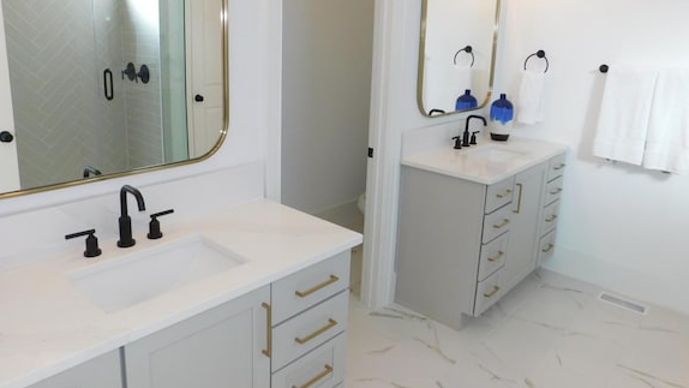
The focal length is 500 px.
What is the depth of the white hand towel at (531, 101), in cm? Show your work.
Edges: (533, 71), (528, 125)
Actual span ≈ 33.6 cm
Span in the image = √((533 − 528)² + (125 − 71)²) = 54 px
Depth = focal length × actual span / span in the image = 500 × 33.6 / 54 = 311.1 cm
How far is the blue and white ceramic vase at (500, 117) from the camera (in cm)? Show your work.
Edges: (502, 93), (500, 141)
Actual span ≈ 29.9 cm
Span in the image = √((502 − 500)² + (141 − 93)²) = 48 px
Depth = focal length × actual span / span in the image = 500 × 29.9 / 48 = 311.5 cm
